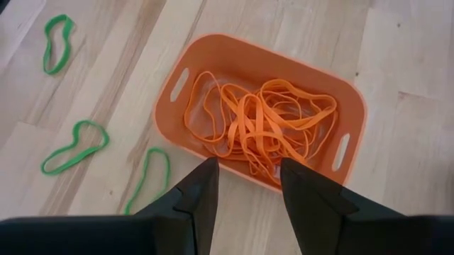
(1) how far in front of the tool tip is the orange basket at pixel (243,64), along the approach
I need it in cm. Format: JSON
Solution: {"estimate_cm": 12.5}
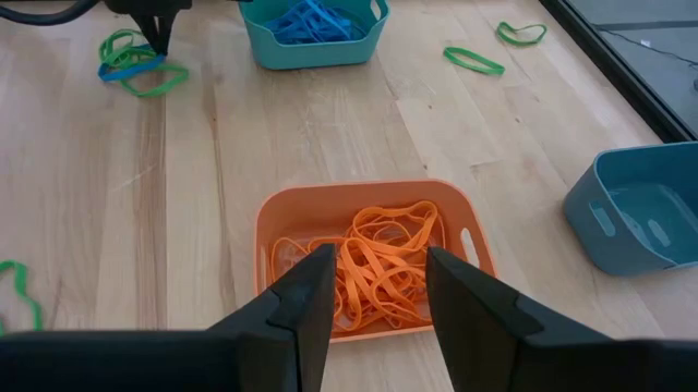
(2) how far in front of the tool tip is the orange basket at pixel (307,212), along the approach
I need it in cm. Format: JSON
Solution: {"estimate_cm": 14.8}
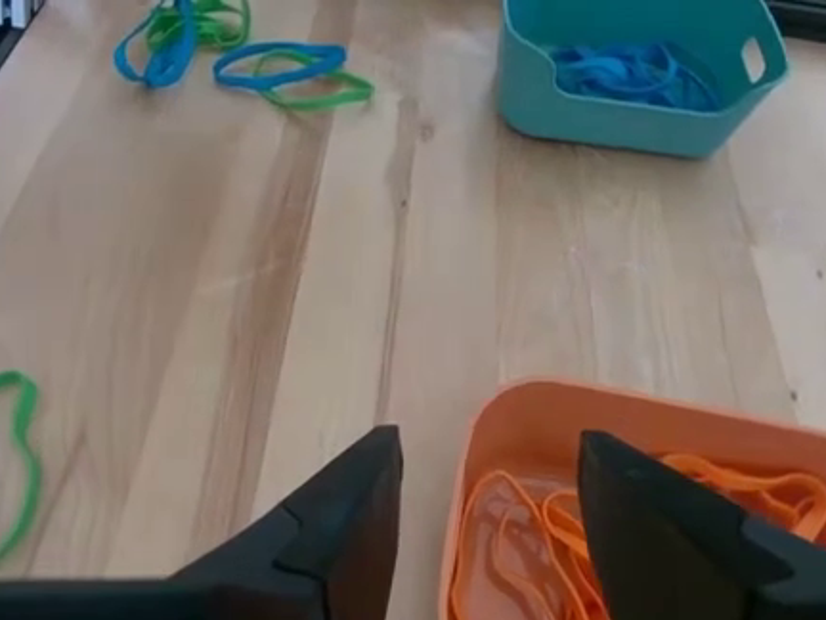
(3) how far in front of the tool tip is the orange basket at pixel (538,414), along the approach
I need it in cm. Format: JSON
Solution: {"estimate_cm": 10.0}
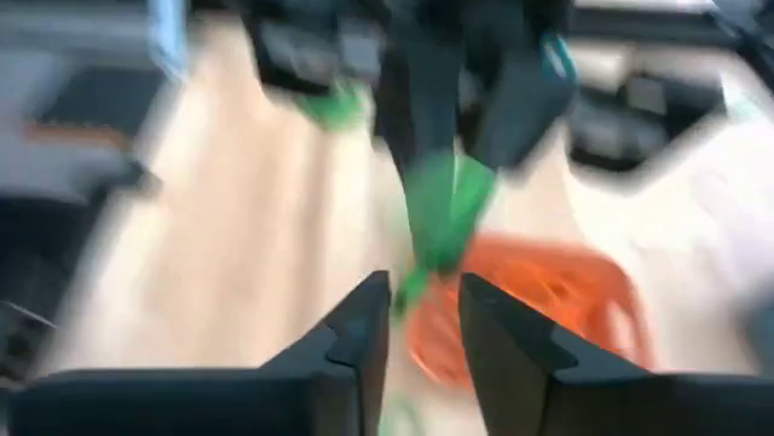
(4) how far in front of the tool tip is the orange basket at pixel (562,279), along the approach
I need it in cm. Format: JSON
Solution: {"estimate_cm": 16.9}
